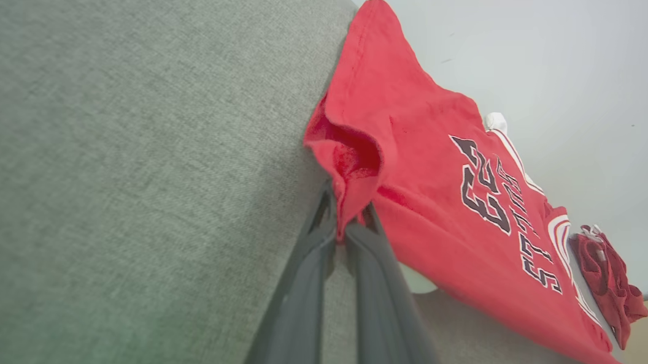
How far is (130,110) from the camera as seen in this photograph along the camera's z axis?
114 mm

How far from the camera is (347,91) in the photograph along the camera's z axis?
199mm

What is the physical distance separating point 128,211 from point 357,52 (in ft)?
0.662

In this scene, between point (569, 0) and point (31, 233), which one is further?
point (569, 0)

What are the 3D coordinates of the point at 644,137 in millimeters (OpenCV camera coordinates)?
(684, -95, 573)

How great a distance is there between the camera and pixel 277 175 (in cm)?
14.1

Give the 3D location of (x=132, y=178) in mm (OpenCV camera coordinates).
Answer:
(-67, -1, 106)

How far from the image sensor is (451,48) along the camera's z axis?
521mm

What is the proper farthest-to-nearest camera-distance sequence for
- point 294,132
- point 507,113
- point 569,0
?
point 507,113, point 569,0, point 294,132

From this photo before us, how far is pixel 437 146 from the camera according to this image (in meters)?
0.254

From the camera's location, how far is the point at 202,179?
12.0 cm

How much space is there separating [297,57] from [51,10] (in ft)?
0.380

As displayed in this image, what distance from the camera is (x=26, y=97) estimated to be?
0.313 ft

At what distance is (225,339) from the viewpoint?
103 millimetres

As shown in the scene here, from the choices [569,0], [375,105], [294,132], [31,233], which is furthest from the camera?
[569,0]

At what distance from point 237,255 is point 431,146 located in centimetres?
19.0

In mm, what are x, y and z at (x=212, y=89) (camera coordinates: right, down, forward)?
(-51, -43, 138)

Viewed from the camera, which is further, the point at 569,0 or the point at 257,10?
the point at 569,0

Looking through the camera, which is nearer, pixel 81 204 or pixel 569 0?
pixel 81 204

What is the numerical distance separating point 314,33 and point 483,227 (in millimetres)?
202

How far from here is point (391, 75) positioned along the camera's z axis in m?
0.262

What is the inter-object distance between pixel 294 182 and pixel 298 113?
0.142 ft

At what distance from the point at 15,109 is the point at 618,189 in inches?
40.08
